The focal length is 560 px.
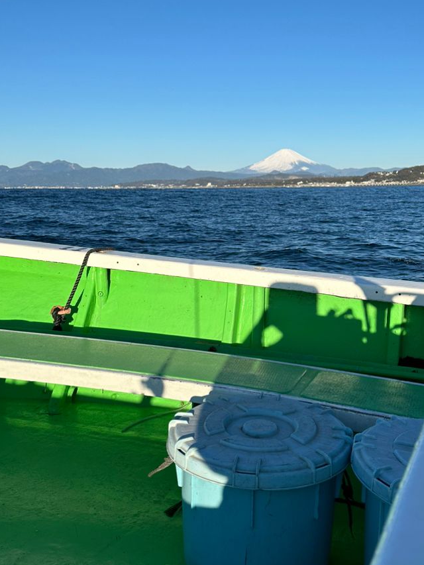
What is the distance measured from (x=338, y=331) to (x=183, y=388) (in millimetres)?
1886

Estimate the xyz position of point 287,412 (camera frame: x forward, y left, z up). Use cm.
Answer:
(287, -39, -67)

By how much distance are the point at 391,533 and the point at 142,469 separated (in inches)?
134

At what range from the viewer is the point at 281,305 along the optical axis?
16.6 feet

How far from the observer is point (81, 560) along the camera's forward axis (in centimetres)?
304

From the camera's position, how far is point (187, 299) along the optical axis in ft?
17.6

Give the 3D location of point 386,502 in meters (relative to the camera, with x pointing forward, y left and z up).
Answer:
(2.27, -0.72, -0.91)

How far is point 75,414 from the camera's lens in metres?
4.80

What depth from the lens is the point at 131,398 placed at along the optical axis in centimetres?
504

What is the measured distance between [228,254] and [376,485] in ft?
66.5

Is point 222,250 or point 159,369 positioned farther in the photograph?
point 222,250

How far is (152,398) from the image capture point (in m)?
5.01

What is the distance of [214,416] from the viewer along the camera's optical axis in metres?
2.80

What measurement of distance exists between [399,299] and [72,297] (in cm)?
298

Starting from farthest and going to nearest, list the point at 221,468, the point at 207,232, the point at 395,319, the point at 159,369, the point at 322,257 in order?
the point at 207,232 > the point at 322,257 > the point at 395,319 > the point at 159,369 > the point at 221,468

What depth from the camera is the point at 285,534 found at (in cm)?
251

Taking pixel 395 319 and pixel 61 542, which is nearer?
pixel 61 542

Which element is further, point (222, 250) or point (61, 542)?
point (222, 250)

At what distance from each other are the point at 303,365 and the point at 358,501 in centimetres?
97

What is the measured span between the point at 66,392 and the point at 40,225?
30836 mm

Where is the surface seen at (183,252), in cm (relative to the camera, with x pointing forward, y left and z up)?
(2320, 118, 125)

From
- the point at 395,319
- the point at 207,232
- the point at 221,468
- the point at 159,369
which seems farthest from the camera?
the point at 207,232

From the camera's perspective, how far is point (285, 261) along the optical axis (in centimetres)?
2050
